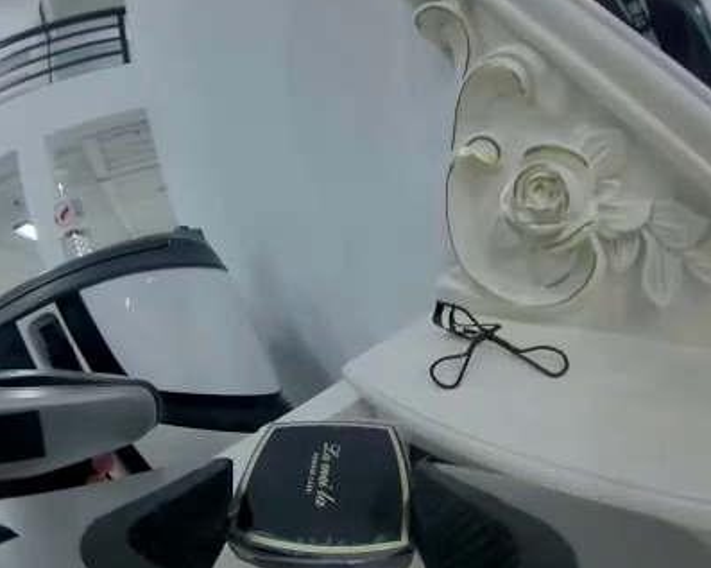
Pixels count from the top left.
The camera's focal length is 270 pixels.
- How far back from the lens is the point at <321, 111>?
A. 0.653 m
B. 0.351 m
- B
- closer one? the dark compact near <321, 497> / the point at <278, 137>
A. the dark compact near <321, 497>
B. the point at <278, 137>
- A
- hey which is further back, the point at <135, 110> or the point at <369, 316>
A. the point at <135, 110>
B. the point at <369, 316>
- A
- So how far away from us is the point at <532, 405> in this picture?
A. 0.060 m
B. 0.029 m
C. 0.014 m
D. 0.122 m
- D
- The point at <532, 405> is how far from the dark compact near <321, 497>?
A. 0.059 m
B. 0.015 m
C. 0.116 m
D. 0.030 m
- C
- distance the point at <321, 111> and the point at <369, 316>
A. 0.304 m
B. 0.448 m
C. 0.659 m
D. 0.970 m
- A
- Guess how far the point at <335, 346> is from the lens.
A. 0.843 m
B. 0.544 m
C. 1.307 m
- B
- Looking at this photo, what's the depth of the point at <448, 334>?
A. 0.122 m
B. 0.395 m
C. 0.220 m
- C
